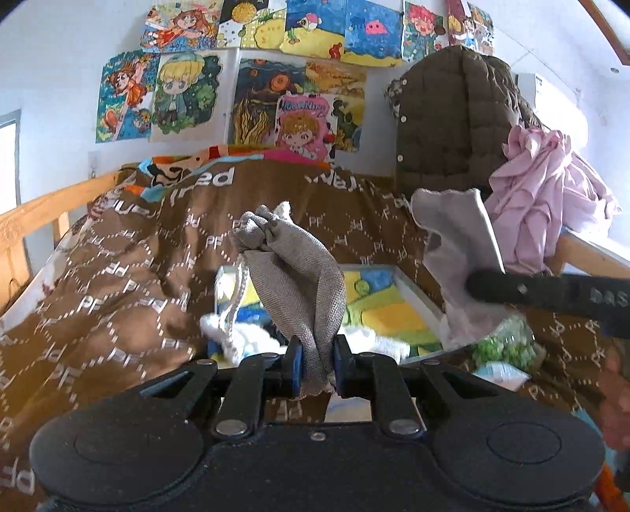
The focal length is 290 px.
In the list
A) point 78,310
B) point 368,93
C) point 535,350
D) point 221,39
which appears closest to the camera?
point 78,310

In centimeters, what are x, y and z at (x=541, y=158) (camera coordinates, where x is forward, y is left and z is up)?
(56.9, -58.8, 29.8)

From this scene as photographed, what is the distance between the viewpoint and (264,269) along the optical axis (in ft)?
0.566

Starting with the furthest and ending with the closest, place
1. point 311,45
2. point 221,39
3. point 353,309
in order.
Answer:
point 311,45 > point 221,39 > point 353,309

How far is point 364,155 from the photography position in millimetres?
1183

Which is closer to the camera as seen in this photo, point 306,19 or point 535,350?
point 535,350

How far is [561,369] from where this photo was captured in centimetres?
33.3

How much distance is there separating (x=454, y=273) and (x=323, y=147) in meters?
1.065

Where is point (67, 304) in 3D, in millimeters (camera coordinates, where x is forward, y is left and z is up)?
(290, 342, -45)

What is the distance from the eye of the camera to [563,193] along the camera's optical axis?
1.708 feet

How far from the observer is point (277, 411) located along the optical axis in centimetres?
30.5

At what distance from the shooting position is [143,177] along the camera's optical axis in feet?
2.557

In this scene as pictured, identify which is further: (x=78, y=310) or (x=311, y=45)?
(x=311, y=45)

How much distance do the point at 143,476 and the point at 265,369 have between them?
0.181 ft

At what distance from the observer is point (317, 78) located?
1.001 meters

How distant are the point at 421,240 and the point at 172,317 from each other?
514mm

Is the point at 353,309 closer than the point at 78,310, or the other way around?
the point at 78,310

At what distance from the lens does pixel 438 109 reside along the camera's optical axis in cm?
78.9

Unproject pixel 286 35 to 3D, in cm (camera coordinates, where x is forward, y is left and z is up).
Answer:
(88.8, 12.7, 94.0)

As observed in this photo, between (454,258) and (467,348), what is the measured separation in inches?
11.58

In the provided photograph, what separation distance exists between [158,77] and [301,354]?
4.009ft

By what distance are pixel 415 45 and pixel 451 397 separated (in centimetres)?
150.2

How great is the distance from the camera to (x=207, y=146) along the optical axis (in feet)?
3.286
